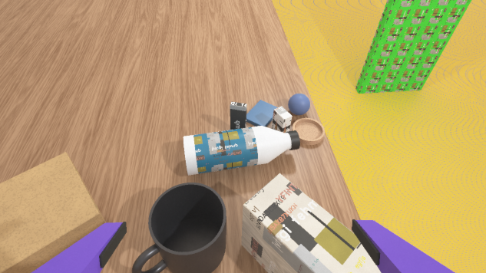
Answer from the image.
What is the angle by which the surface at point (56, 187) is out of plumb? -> 90 degrees
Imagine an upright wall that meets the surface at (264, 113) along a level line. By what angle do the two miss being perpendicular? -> 0 degrees
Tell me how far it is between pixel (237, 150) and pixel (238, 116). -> 2.7 inches
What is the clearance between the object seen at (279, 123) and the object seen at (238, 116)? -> 1.8 inches
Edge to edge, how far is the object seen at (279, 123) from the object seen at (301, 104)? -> 1.3 inches
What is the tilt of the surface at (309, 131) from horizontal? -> 0 degrees
